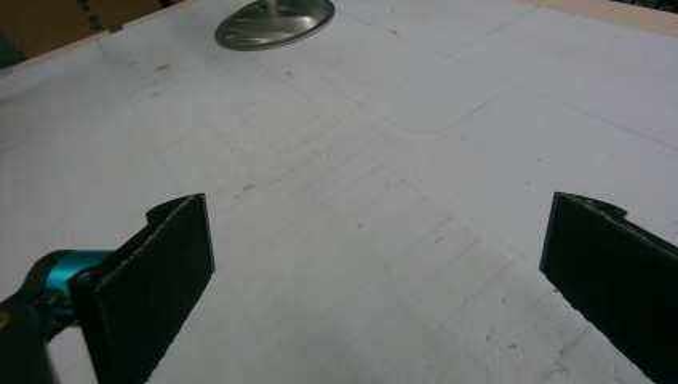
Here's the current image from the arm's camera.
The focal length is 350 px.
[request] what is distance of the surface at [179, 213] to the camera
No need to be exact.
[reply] about 8 centimetres
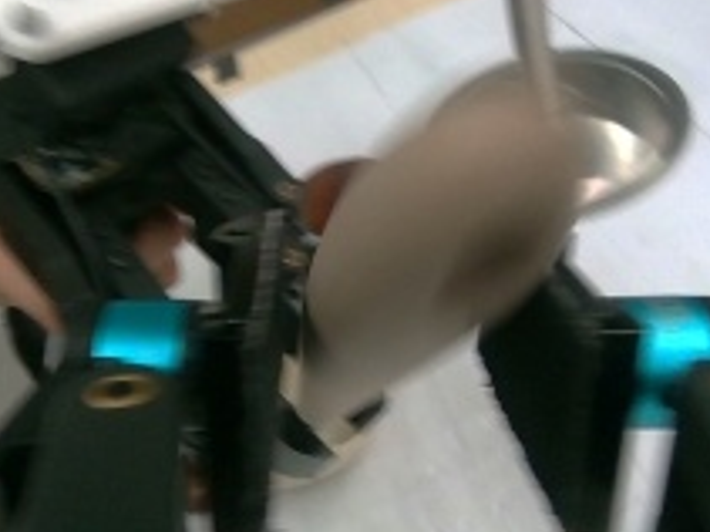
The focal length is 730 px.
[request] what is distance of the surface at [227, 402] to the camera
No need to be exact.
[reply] about 8 centimetres
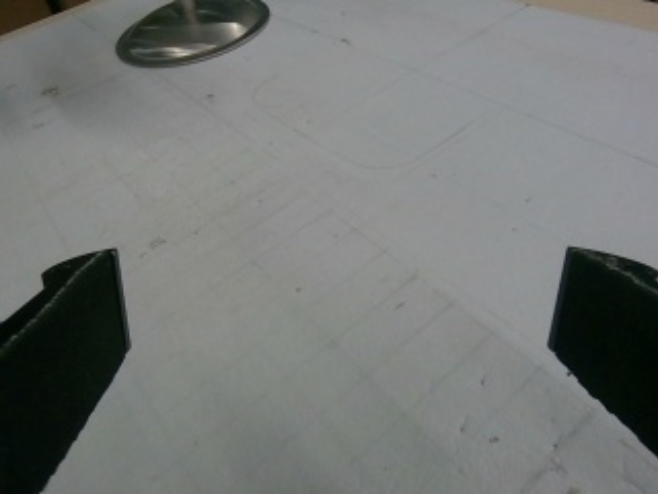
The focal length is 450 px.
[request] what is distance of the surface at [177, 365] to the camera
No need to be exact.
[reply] about 18 centimetres
